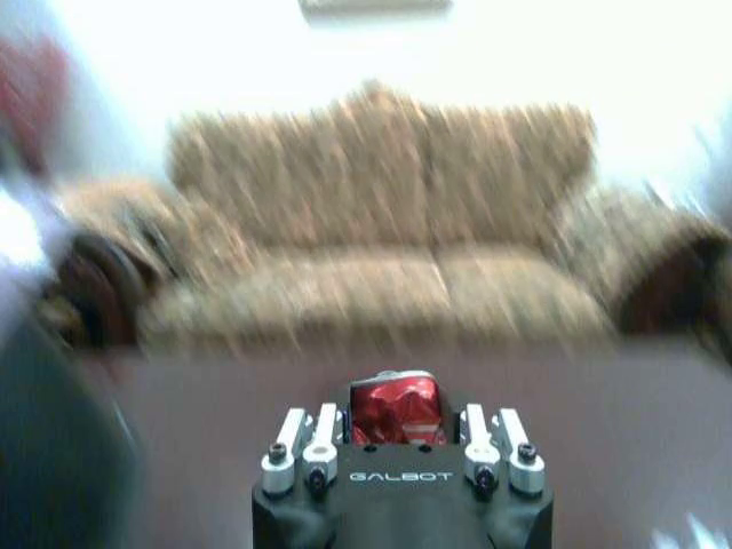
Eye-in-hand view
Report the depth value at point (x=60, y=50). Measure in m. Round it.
2.0

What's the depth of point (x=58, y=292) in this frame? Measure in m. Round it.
1.3

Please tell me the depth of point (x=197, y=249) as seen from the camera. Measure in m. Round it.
1.5

